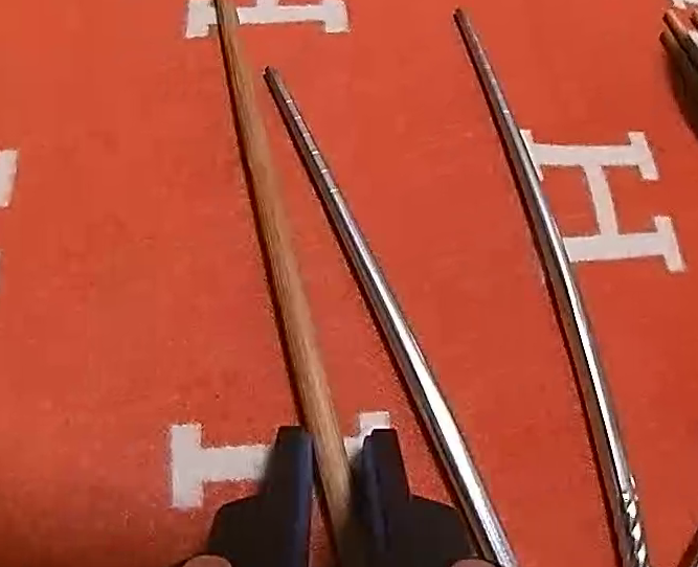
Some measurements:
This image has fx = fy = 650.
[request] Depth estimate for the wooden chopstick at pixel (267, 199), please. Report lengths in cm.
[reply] 14.8 centimetres.
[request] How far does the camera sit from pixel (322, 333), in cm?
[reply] 13.9 centimetres.
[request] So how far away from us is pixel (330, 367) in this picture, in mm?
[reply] 137 millimetres.
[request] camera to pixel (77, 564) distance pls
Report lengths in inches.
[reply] 4.5 inches.
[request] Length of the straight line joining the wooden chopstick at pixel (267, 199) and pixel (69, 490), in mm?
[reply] 79 millimetres.
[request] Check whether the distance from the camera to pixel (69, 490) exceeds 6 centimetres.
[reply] Yes.
